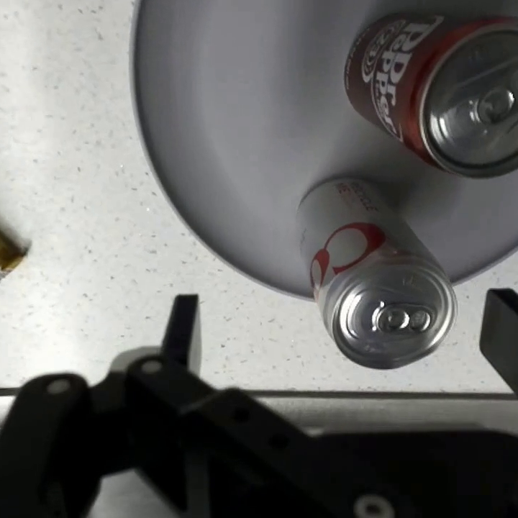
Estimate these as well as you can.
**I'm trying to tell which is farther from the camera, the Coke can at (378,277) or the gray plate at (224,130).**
The gray plate.

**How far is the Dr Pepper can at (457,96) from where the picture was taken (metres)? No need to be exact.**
0.18 metres.

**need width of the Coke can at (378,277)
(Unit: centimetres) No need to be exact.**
5 centimetres.

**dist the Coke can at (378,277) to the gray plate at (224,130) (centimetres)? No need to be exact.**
12 centimetres.

